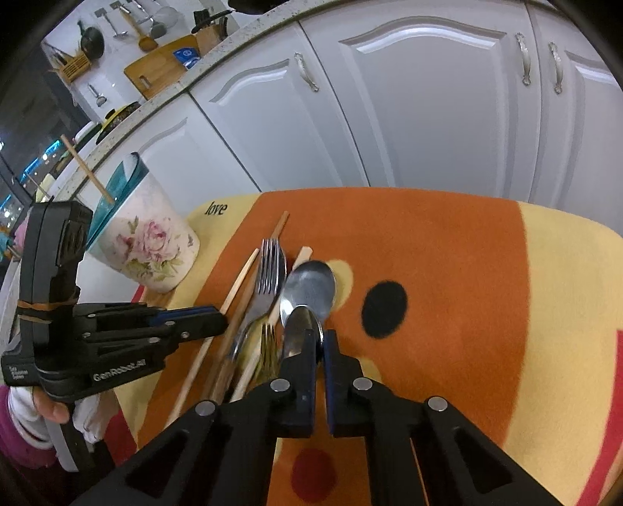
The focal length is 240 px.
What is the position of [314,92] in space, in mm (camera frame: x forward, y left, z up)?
(430, -4, 420)

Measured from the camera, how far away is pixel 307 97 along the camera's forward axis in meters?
0.45

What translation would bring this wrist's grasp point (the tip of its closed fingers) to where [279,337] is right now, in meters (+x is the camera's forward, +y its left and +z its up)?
(0.024, 0.023, -0.004)

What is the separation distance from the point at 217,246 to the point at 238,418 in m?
0.22

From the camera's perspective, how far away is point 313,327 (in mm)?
122

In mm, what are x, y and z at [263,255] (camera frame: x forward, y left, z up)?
(185, 39, 16)

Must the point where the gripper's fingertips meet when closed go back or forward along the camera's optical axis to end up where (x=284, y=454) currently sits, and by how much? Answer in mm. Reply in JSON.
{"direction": "back", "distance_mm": 20}

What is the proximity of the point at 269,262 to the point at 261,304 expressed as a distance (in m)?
0.03

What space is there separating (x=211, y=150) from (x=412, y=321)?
2.659 ft

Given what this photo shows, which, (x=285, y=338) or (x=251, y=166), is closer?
(x=285, y=338)

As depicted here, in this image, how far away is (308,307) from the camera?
0.475 feet

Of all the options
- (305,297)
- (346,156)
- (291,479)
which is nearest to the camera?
(291,479)

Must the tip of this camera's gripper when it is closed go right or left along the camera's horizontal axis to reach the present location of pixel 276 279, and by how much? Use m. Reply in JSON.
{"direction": "left", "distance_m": 0.027}

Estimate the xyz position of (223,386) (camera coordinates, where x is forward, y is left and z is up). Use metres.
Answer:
(0.145, 0.062, -0.076)

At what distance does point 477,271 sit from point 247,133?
74.1cm

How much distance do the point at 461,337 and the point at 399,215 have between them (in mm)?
100

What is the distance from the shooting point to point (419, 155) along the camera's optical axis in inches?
18.48

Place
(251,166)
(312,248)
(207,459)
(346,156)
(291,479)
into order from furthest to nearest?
(251,166), (346,156), (312,248), (291,479), (207,459)

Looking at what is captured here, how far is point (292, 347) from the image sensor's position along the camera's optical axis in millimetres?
121

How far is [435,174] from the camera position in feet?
1.61

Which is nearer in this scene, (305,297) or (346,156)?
(305,297)

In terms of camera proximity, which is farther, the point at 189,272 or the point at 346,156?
the point at 346,156

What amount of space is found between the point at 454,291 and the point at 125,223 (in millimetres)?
269

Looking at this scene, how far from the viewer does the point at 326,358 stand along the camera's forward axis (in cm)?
9.5

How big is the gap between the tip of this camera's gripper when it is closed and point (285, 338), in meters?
0.02

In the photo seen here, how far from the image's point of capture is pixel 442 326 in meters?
0.12

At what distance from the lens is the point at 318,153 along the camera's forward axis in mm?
610
